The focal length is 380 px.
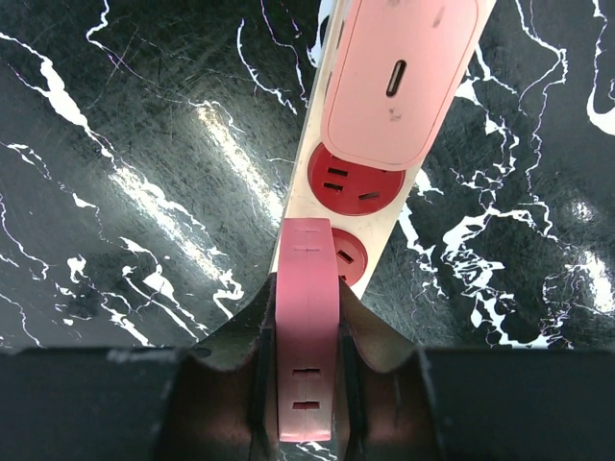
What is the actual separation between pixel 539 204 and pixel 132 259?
21.7 cm

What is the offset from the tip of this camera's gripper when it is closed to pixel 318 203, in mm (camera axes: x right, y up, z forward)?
(5, 32, 3)

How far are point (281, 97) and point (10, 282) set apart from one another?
0.205m

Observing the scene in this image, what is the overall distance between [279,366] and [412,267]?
12.2cm

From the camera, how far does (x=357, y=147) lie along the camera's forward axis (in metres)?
0.091

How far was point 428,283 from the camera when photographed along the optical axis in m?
0.214

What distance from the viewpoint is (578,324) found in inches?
9.00

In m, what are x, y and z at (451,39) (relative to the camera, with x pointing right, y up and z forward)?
(0.029, 0.040, 0.077)

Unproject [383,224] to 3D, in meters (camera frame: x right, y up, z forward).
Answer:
(0.030, 0.004, 0.156)

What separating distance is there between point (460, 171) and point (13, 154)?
210mm

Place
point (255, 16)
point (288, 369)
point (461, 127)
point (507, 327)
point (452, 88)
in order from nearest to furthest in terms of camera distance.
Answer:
1. point (452, 88)
2. point (288, 369)
3. point (255, 16)
4. point (461, 127)
5. point (507, 327)

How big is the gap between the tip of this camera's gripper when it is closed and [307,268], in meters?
0.036

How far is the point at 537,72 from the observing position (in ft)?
0.481

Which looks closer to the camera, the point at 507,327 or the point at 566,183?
the point at 566,183

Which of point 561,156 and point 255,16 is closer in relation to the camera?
point 255,16

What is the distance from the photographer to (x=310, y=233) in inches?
5.21

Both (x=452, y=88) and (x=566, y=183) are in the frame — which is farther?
(x=566, y=183)

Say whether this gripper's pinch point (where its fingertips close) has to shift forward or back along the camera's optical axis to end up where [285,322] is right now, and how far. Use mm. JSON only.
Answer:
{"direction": "back", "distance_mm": 46}

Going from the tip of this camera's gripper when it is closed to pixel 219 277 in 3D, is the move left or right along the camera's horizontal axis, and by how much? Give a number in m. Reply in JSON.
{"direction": "left", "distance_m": 0.051}

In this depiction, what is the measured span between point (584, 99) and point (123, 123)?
0.196 m

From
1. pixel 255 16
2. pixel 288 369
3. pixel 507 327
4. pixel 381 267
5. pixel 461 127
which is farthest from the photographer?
pixel 507 327

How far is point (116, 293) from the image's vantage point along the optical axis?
22.9 cm

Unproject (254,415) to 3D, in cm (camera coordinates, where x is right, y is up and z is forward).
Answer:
(-1.3, -4.0, 8.3)

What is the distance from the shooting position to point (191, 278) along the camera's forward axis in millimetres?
219

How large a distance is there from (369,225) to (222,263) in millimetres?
94

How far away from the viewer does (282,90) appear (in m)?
0.155

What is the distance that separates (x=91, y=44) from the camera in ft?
0.483
